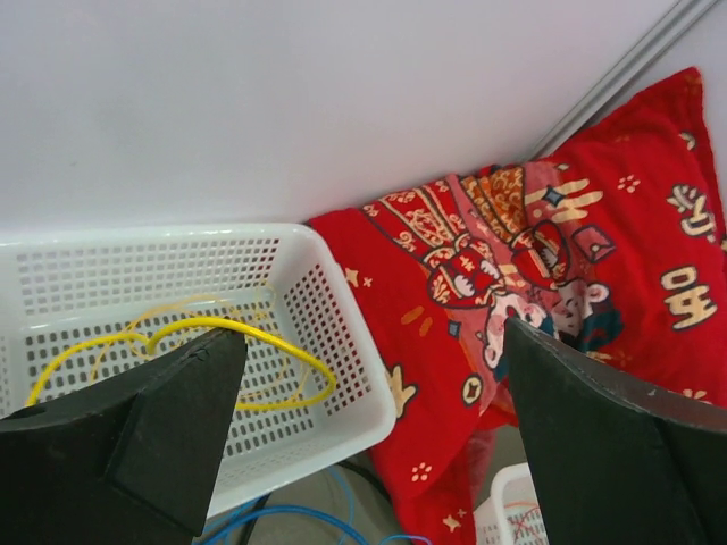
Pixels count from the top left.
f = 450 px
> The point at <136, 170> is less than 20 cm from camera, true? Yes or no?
no
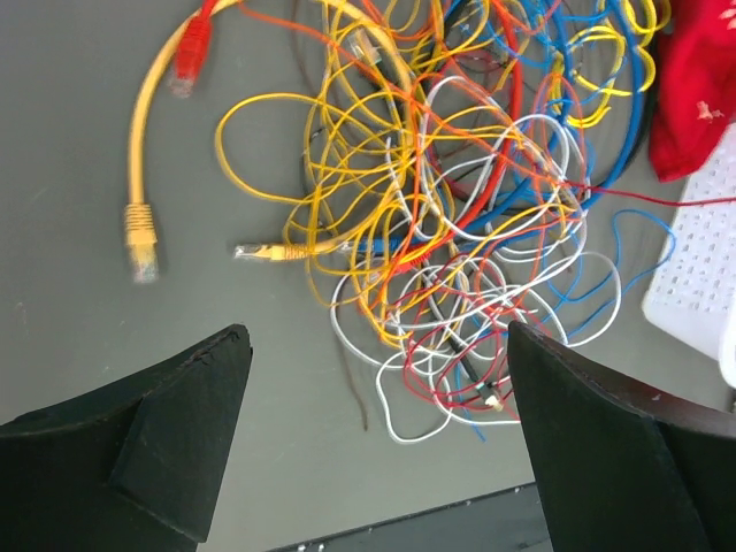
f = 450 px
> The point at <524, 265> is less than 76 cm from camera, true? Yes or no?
yes
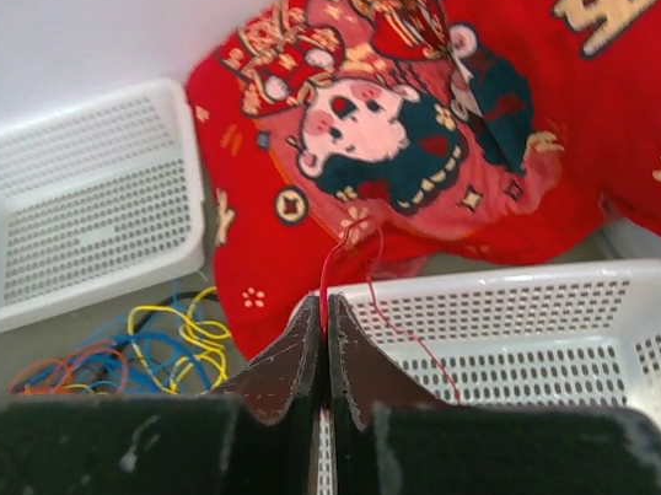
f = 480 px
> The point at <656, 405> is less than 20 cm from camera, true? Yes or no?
no
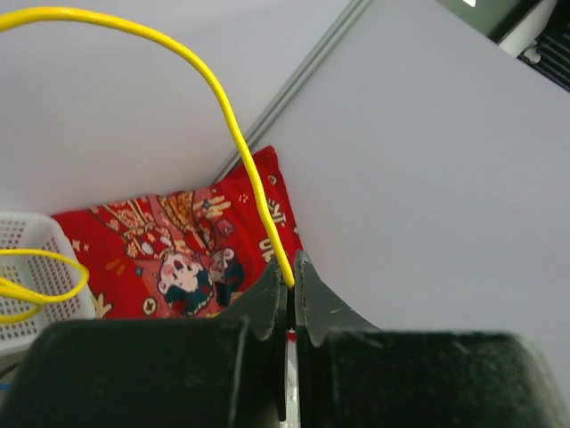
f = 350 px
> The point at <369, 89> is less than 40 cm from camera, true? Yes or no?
no
